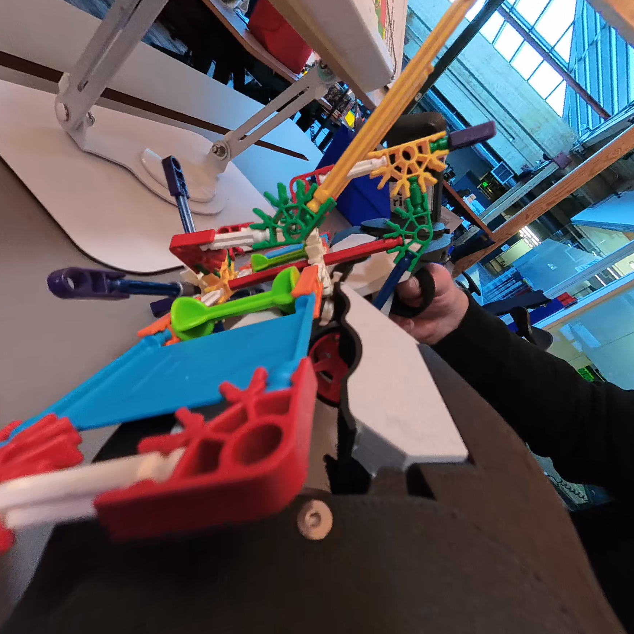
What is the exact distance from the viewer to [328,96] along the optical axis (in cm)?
278.4

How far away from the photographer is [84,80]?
0.176 meters

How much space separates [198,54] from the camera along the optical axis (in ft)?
6.875

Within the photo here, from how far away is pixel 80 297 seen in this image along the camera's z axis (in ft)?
0.328

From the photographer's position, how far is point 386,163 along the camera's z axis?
0.140 meters

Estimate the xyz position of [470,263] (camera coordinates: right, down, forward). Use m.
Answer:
(1.980, -0.684, 3.761)

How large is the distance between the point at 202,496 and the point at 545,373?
380 millimetres

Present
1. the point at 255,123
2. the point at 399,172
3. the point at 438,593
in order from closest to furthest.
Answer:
the point at 438,593, the point at 399,172, the point at 255,123

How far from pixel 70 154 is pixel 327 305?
209 millimetres

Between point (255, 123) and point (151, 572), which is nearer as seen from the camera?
point (151, 572)

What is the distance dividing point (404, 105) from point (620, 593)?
38.4 centimetres

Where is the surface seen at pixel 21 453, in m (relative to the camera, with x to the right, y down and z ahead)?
(-0.057, 0.026, 0.056)

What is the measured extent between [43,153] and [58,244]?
74 mm

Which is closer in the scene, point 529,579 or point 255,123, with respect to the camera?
point 529,579

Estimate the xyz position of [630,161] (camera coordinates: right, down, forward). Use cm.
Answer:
(495.7, -245.3, 460.1)

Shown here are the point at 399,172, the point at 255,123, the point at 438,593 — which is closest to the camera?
the point at 438,593

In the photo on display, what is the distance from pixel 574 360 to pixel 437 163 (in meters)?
4.007

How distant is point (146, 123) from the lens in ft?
0.921

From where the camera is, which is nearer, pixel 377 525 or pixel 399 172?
pixel 377 525

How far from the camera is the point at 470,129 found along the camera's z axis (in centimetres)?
15.9

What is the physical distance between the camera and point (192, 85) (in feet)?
1.414

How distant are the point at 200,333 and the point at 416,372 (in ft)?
0.254

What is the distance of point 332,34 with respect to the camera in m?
0.182
